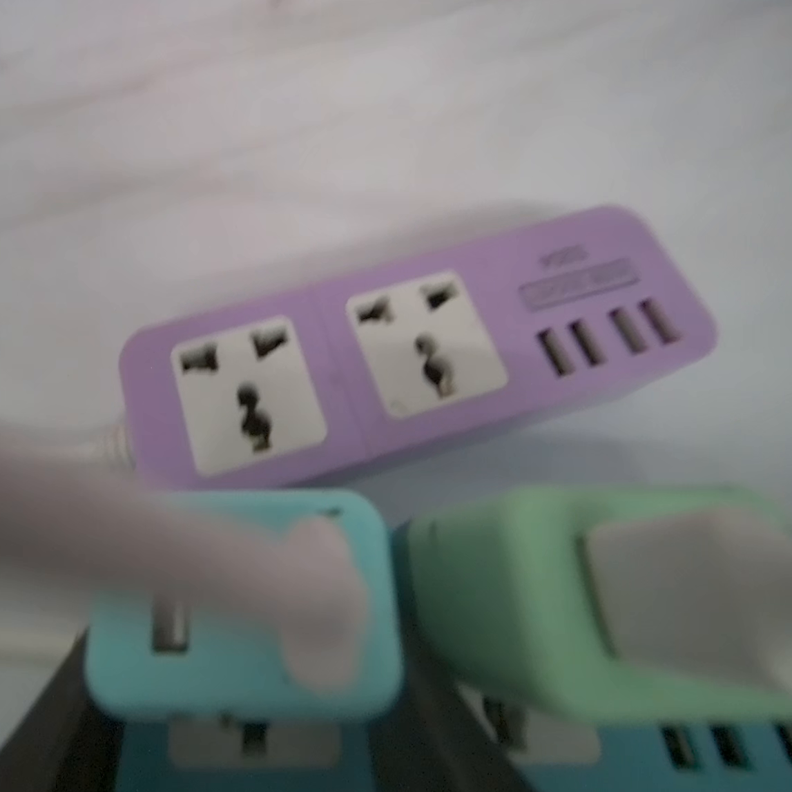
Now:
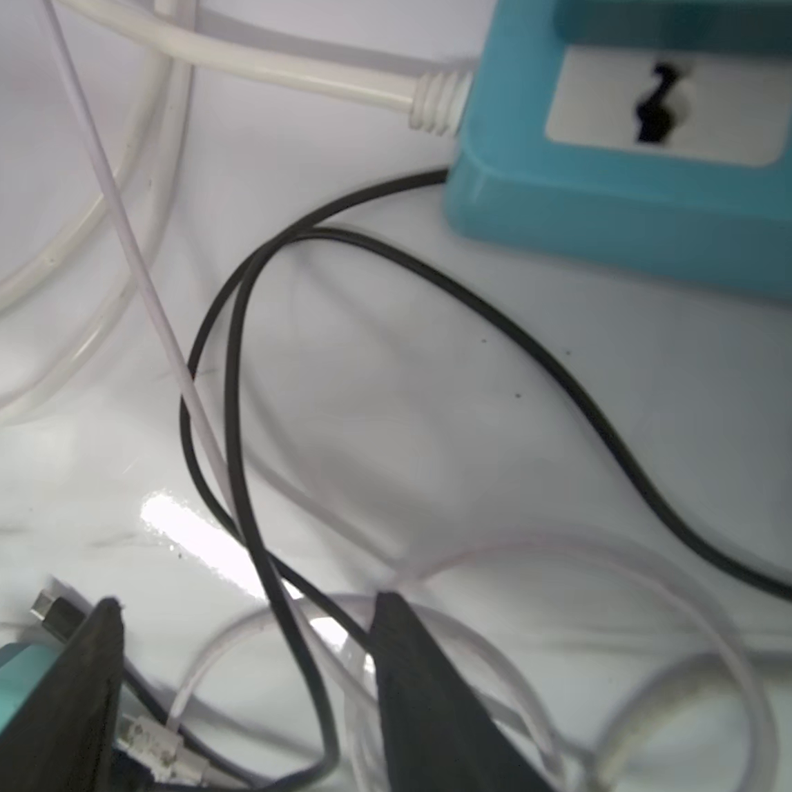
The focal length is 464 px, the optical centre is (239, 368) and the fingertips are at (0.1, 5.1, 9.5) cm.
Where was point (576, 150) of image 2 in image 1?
[196, 773]
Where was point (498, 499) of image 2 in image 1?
out of view
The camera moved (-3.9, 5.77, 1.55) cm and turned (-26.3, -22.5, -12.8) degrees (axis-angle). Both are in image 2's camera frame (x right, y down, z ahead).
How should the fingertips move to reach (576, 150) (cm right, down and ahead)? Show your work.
Same point in image 1: (196, 773)
Lens distortion: small, but non-square pixels can throw off triangulation
Depth by eye ≈ 8.4 cm
Right of the camera ≈ 6.1 cm
Down from the camera ≈ -3.7 cm
Offset = (right, down, depth) - fingertips = (6.1, -3.7, 8.4) - (0.1, 5.1, 9.5) = (6.0, -8.8, -1.1) cm
Between the fingers? no
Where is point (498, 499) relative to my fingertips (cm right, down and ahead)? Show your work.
Same point in image 1: out of view, so can't triangulate
Depth by eye ≈ 12.0 cm
Right of the camera ≈ 6.7 cm
Down from the camera ≈ 3.2 cm
Offset = (right, down, depth) - fingertips = (6.7, 3.2, 12.0) - (0.1, 5.1, 9.5) = (6.6, -1.9, 2.5) cm
Between the fingers? no
